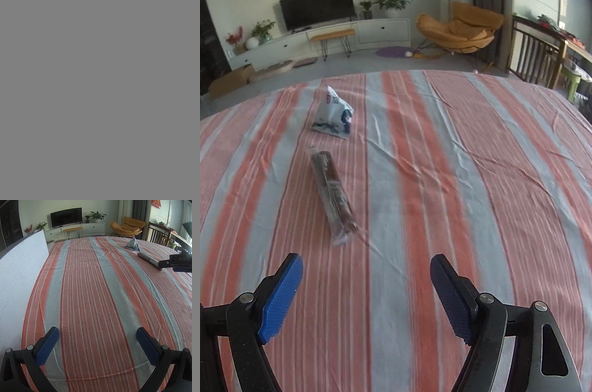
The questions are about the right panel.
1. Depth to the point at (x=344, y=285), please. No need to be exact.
Maybe 13cm.
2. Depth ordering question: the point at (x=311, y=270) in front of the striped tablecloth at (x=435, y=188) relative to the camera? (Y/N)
Y.
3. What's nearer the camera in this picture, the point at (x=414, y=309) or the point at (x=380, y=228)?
It's the point at (x=414, y=309).
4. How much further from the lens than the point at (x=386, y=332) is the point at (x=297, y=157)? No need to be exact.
About 9cm further away.
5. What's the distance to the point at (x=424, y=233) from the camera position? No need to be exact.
The point at (x=424, y=233) sits about 15cm away.
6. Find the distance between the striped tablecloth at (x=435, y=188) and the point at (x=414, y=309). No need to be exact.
roughly 10cm
